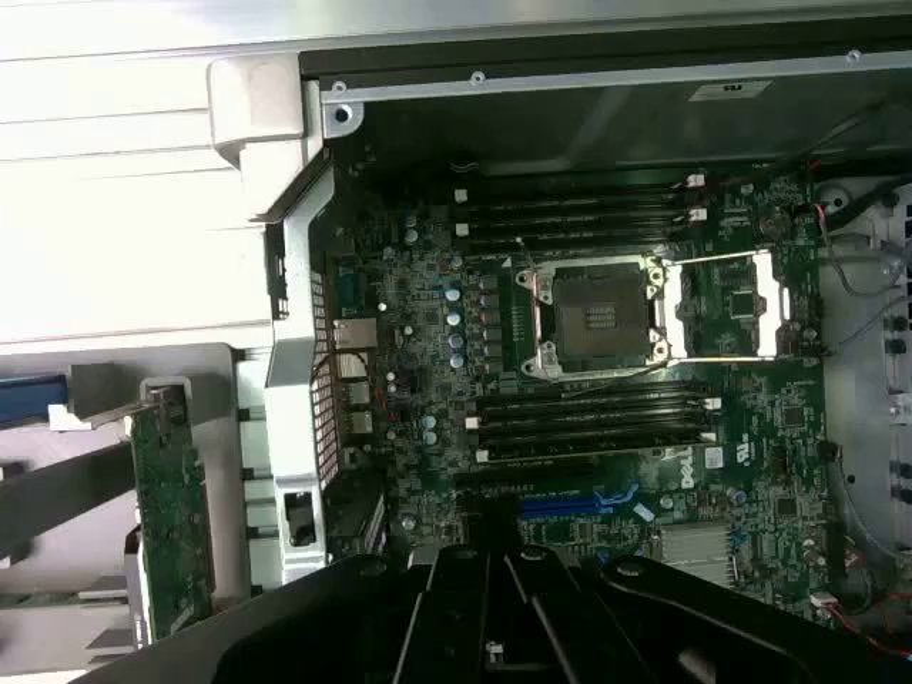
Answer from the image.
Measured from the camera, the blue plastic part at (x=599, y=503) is 34.9 cm away.
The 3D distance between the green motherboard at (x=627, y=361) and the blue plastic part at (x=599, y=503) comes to 9.1 cm.
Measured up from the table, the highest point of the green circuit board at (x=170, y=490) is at 7.9 cm.
